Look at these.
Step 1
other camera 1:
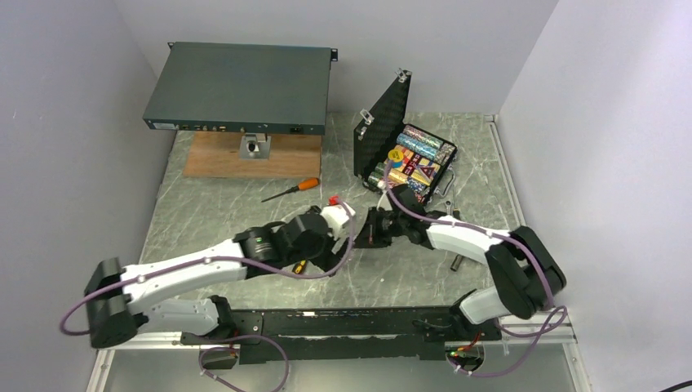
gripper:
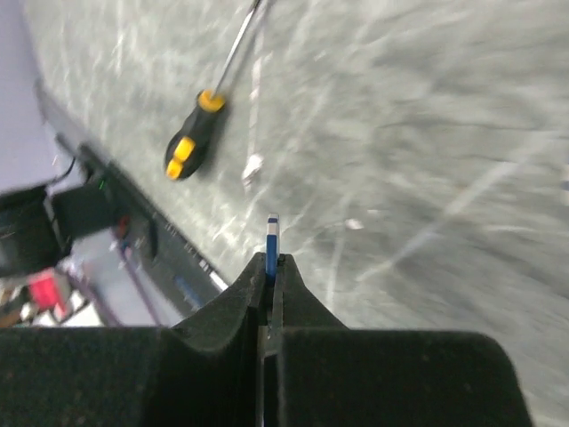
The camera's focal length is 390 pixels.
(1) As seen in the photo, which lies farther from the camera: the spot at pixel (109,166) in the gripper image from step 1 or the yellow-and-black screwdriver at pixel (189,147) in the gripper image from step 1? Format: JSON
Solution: {"estimate": "spot at pixel (109,166) in the gripper image from step 1"}
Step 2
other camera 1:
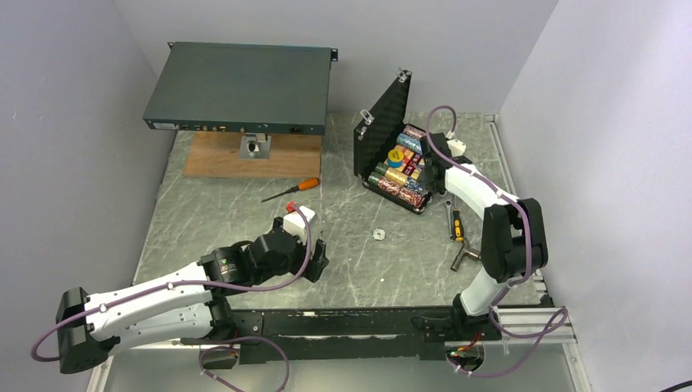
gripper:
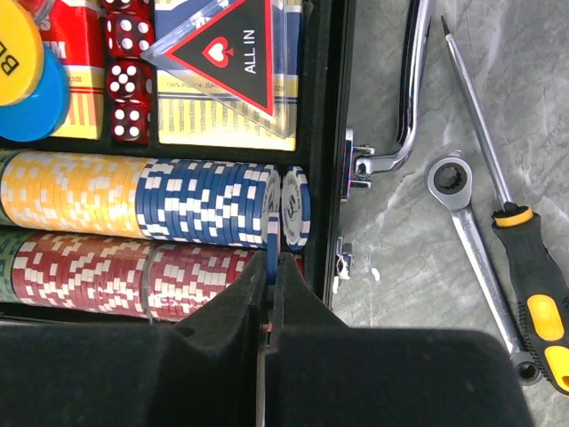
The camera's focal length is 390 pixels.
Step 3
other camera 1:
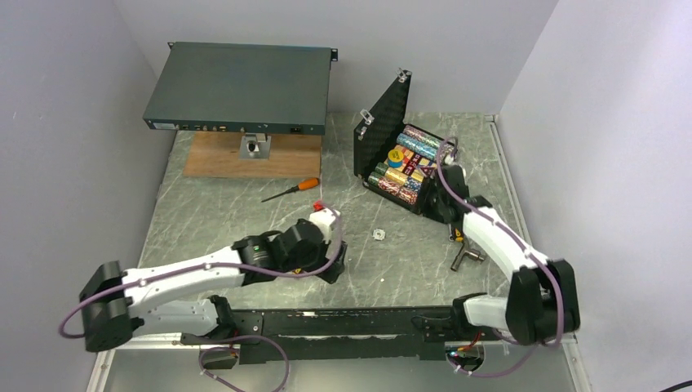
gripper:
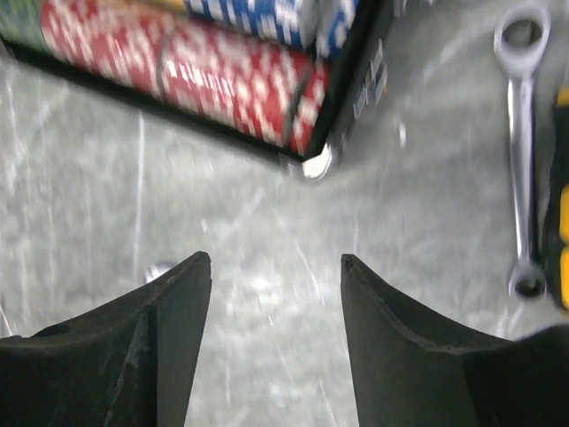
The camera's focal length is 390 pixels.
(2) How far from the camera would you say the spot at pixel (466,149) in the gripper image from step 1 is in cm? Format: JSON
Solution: {"estimate_cm": 14.0}
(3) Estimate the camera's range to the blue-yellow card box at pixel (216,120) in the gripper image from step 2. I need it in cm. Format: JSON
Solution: {"estimate_cm": 17.7}
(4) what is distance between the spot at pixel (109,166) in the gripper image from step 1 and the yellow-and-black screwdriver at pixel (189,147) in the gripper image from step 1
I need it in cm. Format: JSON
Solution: {"estimate_cm": 25.6}
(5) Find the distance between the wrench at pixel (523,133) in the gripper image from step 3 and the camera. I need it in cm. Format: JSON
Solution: {"estimate_cm": 17.7}
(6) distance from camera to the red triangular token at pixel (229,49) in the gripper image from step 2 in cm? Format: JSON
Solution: {"estimate_cm": 16.0}
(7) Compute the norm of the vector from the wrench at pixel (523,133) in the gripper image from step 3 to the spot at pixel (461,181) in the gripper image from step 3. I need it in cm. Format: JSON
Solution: {"estimate_cm": 3.4}
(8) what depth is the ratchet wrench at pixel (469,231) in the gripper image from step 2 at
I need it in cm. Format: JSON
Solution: {"estimate_cm": 19.9}
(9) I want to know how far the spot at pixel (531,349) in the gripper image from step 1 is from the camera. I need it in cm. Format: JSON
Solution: {"estimate_cm": 14.7}
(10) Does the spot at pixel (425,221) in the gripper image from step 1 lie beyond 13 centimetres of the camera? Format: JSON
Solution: {"estimate": true}
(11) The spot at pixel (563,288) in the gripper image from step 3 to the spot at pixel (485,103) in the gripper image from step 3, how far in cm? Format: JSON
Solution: {"estimate_cm": 9.1}
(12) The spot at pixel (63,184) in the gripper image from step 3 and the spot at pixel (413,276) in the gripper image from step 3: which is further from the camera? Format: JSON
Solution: {"estimate": "spot at pixel (63,184) in the gripper image from step 3"}
